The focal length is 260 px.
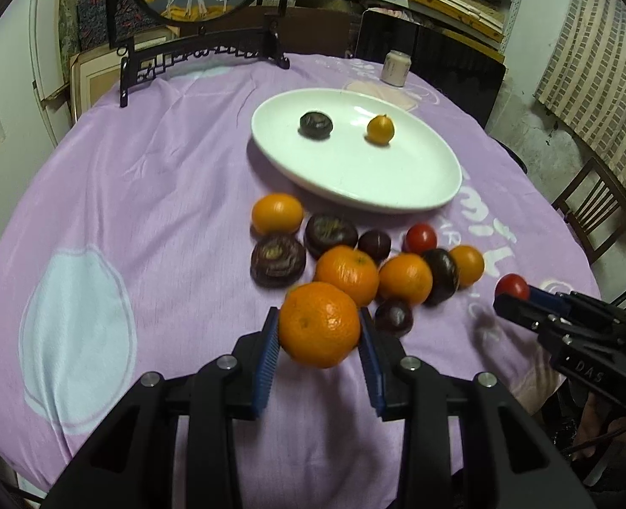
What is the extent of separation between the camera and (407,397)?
0.07 m

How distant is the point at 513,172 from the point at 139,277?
56.7 centimetres

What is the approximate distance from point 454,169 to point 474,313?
0.18 meters

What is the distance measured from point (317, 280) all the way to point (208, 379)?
0.355 feet

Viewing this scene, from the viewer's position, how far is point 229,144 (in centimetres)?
27.3

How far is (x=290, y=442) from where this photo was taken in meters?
0.12

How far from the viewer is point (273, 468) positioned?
109 mm

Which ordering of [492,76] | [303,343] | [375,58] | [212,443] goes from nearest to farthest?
1. [212,443]
2. [303,343]
3. [492,76]
4. [375,58]

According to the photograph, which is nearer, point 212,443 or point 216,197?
point 212,443

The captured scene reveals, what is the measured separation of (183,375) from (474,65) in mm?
1745

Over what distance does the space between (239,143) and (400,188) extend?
0.19 m

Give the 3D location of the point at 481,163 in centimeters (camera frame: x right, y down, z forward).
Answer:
(28.1, -14.9, 35.1)

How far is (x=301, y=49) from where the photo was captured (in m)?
0.97

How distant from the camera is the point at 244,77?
16.91 inches

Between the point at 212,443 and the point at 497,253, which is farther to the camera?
the point at 497,253

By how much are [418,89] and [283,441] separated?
73.0 centimetres

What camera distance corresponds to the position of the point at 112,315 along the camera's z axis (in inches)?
5.62

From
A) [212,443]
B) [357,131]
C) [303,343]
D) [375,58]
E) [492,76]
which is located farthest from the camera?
[375,58]

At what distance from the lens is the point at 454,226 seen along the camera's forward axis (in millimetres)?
254

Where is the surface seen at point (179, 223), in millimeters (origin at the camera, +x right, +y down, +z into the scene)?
(-113, -26, 200)

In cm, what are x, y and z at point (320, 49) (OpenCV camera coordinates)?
(3.2, -98.8, 97.8)

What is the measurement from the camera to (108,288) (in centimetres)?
15.2

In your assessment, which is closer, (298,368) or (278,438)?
(278,438)
